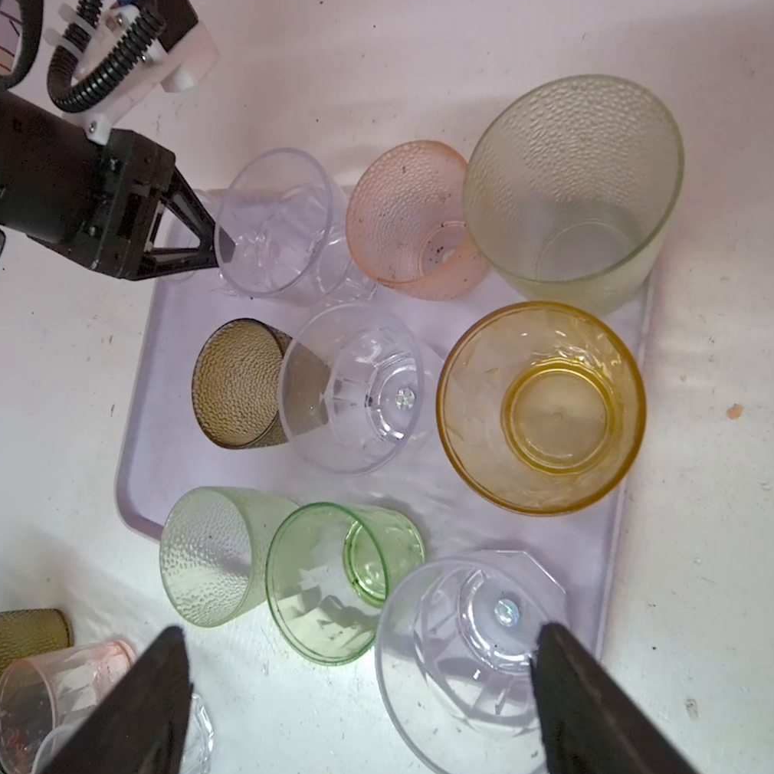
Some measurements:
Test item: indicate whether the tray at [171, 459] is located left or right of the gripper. left
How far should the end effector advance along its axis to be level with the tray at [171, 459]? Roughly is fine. 29cm
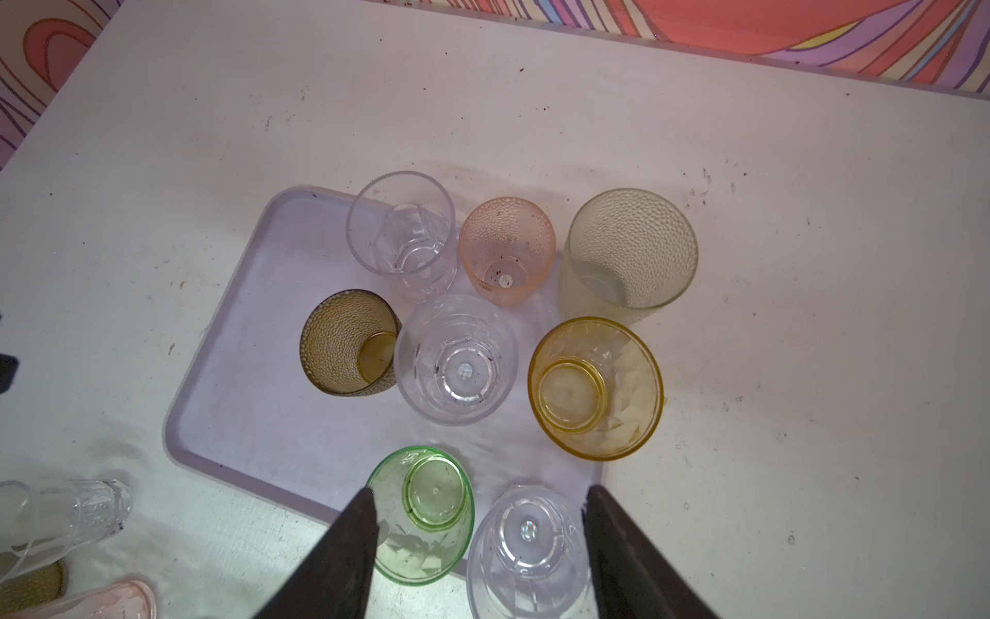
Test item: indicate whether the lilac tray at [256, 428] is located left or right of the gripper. left
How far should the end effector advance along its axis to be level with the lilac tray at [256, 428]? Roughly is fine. 17cm
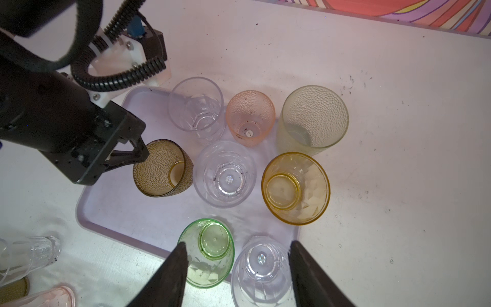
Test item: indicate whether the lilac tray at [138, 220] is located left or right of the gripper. left
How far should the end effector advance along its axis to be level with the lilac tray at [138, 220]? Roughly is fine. 16cm
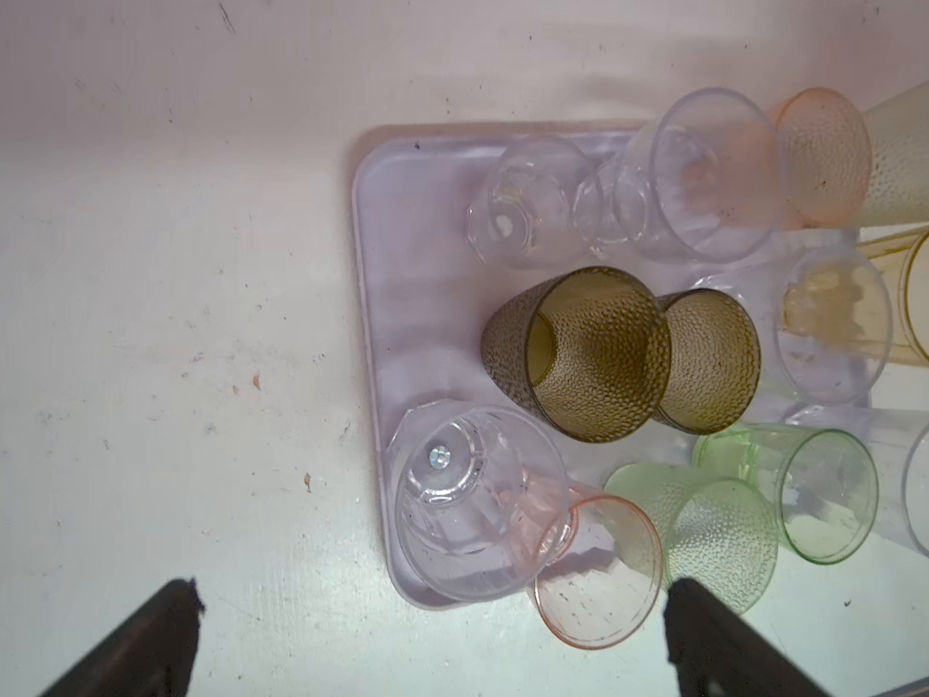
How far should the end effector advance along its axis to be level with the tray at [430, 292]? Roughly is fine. 23cm
